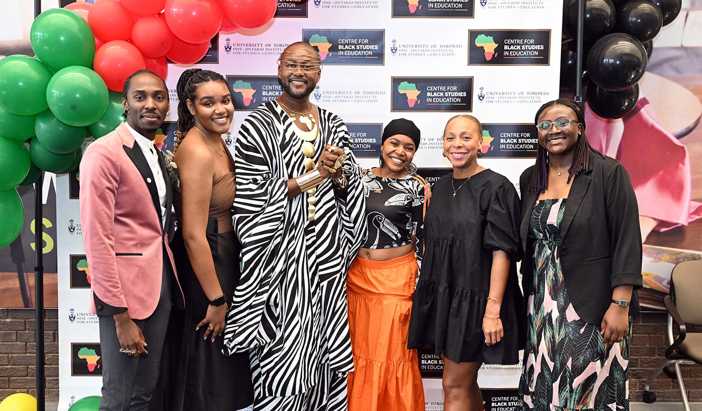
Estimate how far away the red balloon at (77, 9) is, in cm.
278.5
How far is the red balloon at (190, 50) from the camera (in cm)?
298.8
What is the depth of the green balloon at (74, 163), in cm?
302.7
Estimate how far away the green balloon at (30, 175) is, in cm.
287.9
